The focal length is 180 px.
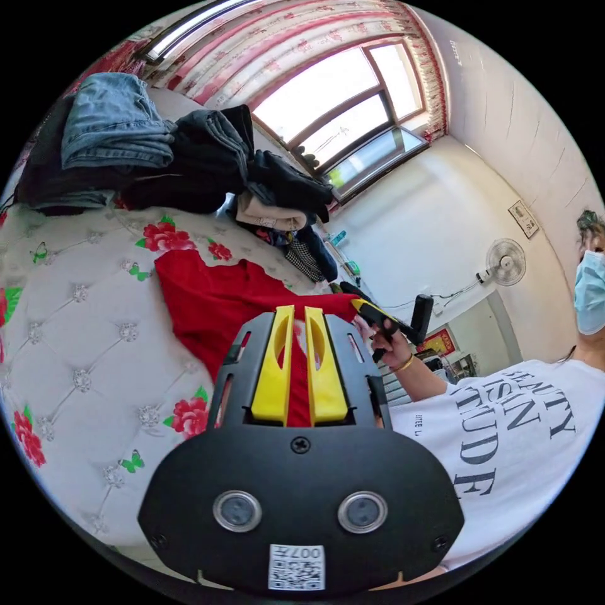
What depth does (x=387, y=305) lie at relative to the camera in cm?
211.1

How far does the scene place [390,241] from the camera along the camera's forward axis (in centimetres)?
203.5

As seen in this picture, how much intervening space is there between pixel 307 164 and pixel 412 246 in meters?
1.73

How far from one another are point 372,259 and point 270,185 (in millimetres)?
1933

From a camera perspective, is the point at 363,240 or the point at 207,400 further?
the point at 363,240

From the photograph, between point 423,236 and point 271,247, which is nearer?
point 271,247

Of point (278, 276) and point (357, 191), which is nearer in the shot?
point (278, 276)

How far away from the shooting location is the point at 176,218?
1.438 feet

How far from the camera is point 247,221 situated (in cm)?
68.3

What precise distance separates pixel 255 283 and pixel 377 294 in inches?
77.07

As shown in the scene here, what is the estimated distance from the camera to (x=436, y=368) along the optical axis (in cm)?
309.8

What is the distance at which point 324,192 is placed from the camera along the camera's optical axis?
66.6 centimetres

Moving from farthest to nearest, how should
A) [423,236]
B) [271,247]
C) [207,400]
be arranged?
[423,236] > [271,247] > [207,400]

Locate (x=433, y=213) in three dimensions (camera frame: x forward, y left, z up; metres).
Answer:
(1.677, -1.612, 1.158)

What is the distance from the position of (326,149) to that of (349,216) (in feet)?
3.31

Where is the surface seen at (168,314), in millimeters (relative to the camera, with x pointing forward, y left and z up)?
(304, 281, -15)

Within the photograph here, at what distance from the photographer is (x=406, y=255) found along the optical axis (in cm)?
193.8

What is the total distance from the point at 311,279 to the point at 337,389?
96.9 centimetres

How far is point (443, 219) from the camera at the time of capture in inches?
63.64

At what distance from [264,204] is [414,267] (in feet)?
6.44

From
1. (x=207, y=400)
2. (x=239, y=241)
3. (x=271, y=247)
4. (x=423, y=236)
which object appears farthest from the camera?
(x=423, y=236)

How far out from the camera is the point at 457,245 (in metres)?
1.56

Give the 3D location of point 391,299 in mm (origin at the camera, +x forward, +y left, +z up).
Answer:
(2080, -1100, 102)
